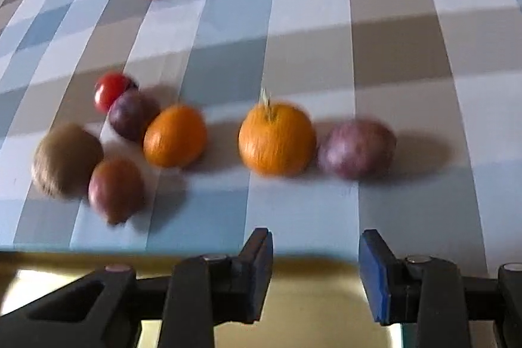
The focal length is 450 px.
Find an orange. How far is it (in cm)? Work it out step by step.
Pixel: (177, 138)
Endpoints: (175, 105), (175, 167)
Span in pixels = 167 - 105 = 62 px
True span ≈ 3.7 cm
Depth = focal length * true span / span in pixels = 450 * 3.7 / 62 = 26.9 cm
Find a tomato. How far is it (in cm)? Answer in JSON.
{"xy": [111, 85], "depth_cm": 29.2}
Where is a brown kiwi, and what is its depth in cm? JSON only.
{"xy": [67, 157], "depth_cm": 24.9}
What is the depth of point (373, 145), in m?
0.219
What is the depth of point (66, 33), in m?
0.408
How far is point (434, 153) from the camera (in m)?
0.243
